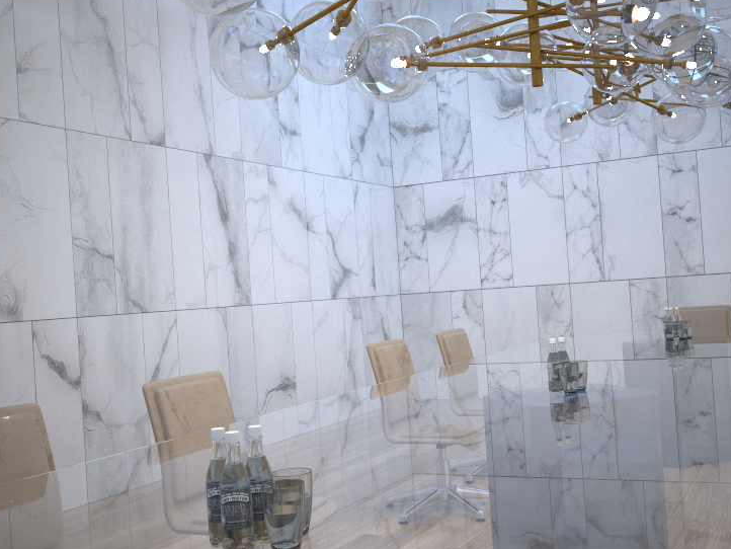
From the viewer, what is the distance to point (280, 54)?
2757mm

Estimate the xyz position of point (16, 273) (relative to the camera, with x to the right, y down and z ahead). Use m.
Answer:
(-2.14, 0.00, 5.58)

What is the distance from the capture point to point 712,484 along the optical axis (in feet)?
6.01

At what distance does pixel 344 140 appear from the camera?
9.47 m

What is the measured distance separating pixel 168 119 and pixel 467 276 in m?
4.24

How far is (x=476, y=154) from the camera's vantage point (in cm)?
998

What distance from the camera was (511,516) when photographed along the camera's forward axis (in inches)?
67.0

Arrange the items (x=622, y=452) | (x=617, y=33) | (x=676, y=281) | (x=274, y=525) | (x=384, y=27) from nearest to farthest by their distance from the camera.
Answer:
(x=274, y=525) → (x=622, y=452) → (x=617, y=33) → (x=384, y=27) → (x=676, y=281)

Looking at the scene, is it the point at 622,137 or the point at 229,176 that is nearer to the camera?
the point at 229,176

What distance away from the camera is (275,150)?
8280 millimetres

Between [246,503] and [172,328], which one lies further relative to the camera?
[172,328]

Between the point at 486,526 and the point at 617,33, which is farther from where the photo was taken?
the point at 617,33

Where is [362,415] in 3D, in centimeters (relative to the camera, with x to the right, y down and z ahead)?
(-1, 51, 327)

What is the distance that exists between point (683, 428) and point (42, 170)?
4577 mm

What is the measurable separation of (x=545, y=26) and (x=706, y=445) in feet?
6.08

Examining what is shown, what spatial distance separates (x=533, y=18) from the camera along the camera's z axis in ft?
11.5

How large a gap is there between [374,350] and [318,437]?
2258 millimetres

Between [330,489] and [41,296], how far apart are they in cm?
419

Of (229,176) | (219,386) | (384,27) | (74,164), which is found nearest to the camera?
(384,27)

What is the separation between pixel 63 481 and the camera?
240 centimetres

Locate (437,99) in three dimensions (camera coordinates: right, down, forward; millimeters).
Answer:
(823, -1983, 10182)

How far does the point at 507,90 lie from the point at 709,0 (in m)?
5.80

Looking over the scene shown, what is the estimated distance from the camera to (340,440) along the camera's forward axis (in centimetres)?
276
